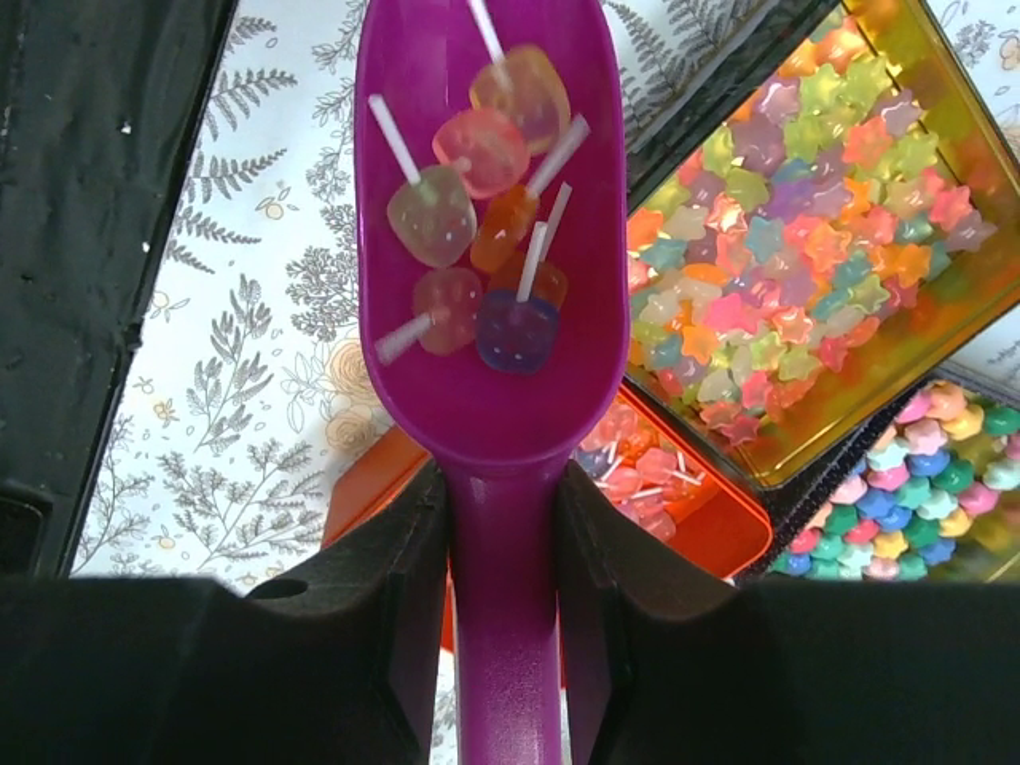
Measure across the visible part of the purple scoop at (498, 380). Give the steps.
True size ~ 5.3 cm
Edge pixels: (375, 384), (621, 378)
Apparent size = sqrt((621 - 375)**2 + (384 - 378)**2) = 246 px
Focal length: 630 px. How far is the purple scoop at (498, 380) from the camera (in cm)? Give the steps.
Depth = focal length * true size / apparent size = 630 * 5.3 / 246 = 13.6 cm
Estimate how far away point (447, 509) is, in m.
0.117
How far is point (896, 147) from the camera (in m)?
0.281
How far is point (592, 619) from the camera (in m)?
0.072
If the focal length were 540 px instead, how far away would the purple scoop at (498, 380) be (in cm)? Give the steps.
Depth = focal length * true size / apparent size = 540 * 5.3 / 246 = 11.6 cm
